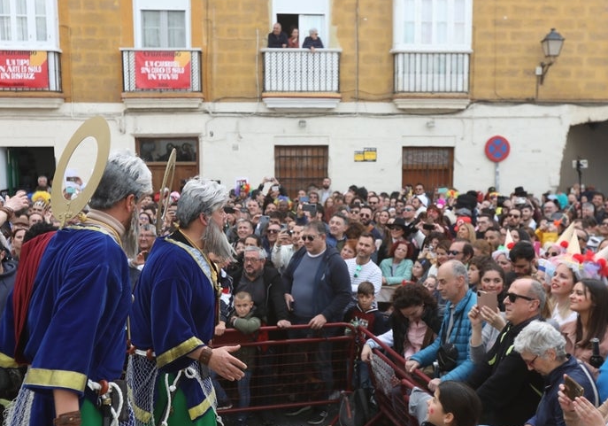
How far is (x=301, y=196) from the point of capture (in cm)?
1235

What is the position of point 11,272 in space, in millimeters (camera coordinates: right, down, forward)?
(-2433, 493, 4826)

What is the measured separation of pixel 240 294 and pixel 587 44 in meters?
13.4

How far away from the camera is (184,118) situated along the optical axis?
14.4 meters

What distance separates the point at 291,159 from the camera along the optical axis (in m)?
15.0

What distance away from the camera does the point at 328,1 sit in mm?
14497

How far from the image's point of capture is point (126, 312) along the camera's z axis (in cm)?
238

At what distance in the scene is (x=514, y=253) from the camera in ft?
17.3

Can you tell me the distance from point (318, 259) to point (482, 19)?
1144 centimetres

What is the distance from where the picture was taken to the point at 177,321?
286 cm

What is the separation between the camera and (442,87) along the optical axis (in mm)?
14630

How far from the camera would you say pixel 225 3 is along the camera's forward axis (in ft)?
46.6

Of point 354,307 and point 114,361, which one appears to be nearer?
point 114,361

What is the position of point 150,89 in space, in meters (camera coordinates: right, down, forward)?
(-3.71, -2.98, 13.97)

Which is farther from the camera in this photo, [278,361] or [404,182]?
[404,182]

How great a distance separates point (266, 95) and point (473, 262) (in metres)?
10.1

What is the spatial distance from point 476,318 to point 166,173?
2.23 metres

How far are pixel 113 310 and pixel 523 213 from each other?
822cm

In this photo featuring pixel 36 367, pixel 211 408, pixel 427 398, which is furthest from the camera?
pixel 427 398

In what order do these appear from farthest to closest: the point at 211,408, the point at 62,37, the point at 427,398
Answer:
1. the point at 62,37
2. the point at 427,398
3. the point at 211,408

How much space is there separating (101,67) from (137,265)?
1024 centimetres

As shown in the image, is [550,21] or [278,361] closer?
[278,361]

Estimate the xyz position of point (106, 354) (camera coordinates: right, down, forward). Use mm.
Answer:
(-791, 568, 2328)
